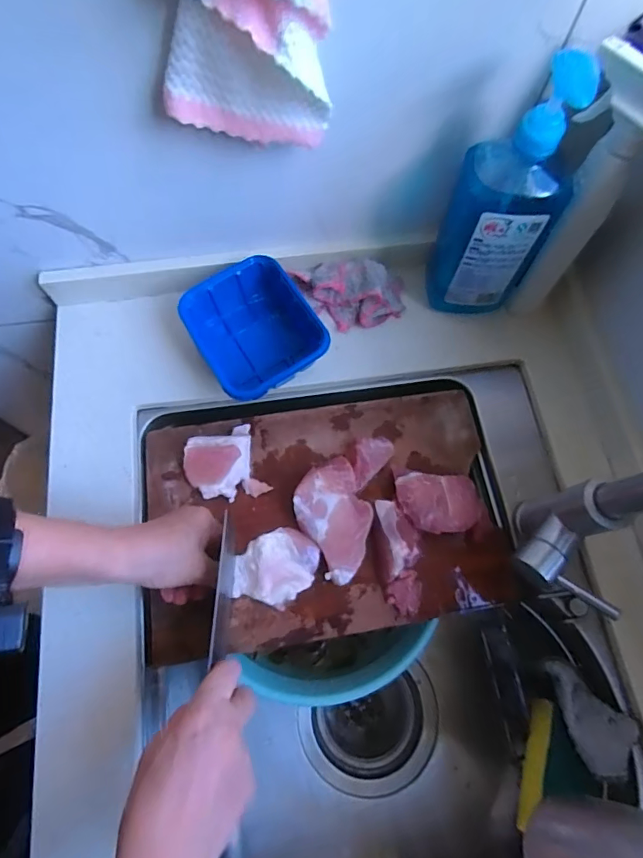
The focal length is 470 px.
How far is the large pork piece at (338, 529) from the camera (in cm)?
48.4
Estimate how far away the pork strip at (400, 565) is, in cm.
47.7
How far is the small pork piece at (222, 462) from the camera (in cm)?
50.2
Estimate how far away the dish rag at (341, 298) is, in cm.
55.2
